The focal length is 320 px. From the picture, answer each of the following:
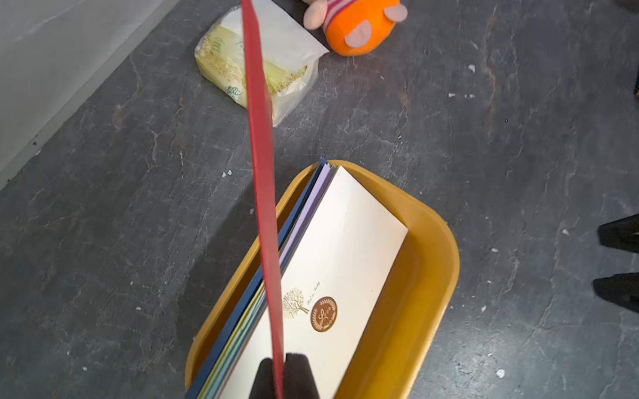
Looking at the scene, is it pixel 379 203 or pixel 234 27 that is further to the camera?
pixel 234 27

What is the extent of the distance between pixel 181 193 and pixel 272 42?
0.19 m

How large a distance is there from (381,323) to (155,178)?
29.0cm

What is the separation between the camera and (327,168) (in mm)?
287

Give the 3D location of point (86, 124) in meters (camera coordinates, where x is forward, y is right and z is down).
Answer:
(0.363, -0.292, -0.089)

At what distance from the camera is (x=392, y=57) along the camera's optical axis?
418mm

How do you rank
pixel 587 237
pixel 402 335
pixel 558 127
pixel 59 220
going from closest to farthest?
pixel 402 335, pixel 59 220, pixel 587 237, pixel 558 127

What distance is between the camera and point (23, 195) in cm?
33.4

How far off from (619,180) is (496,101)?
0.15 metres

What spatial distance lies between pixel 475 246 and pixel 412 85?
0.633 feet

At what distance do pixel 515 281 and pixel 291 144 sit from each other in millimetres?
274

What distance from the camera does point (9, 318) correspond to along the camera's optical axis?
29.9 cm

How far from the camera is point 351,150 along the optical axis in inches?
14.88

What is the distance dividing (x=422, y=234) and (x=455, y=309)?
85 millimetres

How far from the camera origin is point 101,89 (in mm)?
377

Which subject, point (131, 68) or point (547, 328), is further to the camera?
point (131, 68)

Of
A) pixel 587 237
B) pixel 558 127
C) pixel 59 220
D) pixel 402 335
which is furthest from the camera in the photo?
pixel 558 127

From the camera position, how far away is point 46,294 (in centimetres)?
30.8

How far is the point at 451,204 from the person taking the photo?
370 mm

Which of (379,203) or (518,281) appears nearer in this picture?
(379,203)

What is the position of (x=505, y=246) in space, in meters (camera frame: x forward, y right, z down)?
(0.362, 0.194, 0.047)

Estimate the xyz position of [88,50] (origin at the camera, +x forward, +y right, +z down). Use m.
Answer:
(0.372, -0.296, -0.179)

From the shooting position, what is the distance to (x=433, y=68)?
16.41 inches
